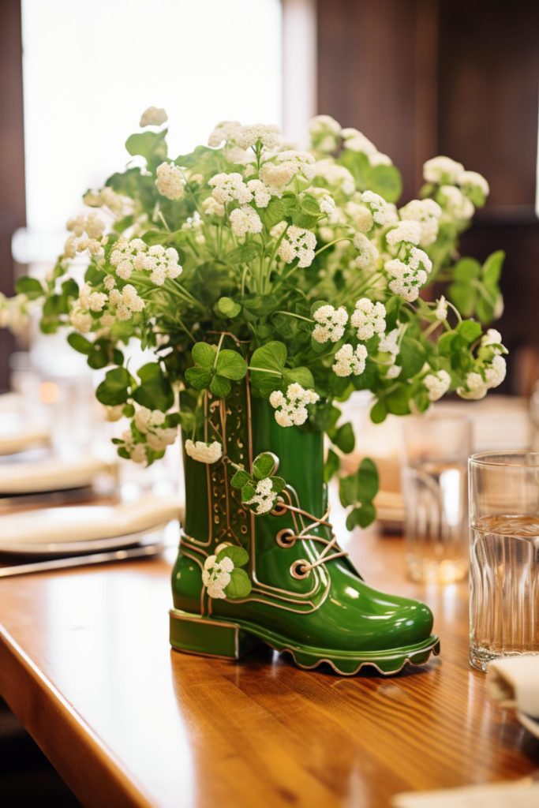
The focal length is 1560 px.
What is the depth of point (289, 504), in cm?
92.6
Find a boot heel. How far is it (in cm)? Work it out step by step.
Pixel: (208, 636)
Endpoints: (170, 627), (258, 644)
Apparent size = sqrt((258 - 170)^2 + (644 - 627)^2) = 90 px
Actual size ≈ 5.4 cm
Depth = focal length * actual size / apparent size = 1560 * 5.4 / 90 = 93.6 cm
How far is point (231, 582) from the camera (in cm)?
89.4
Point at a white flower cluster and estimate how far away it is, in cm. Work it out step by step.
Pixel: (144, 260)
Endpoints: (110, 253), (181, 267)
Apparent size = sqrt((181 - 110)^2 + (267 - 253)^2) = 72 px
Actual size ≈ 4.0 cm
Depth = focal length * actual size / apparent size = 1560 * 4.0 / 72 = 86.7 cm
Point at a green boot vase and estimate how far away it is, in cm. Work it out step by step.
Pixel: (282, 560)
Endpoints: (207, 398), (357, 669)
Apparent size = sqrt((357 - 207)^2 + (669 - 398)^2) = 310 px
Actual size ≈ 18.4 cm
Depth = focal length * actual size / apparent size = 1560 * 18.4 / 310 = 92.6 cm
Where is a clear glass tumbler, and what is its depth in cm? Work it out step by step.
Pixel: (436, 496)
Endpoints: (436, 413), (436, 580)
Apparent size = 580 - 413 = 167 px
Actual size ≈ 12.5 cm
Depth = focal length * actual size / apparent size = 1560 * 12.5 / 167 = 116.8 cm
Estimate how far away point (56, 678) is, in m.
0.904
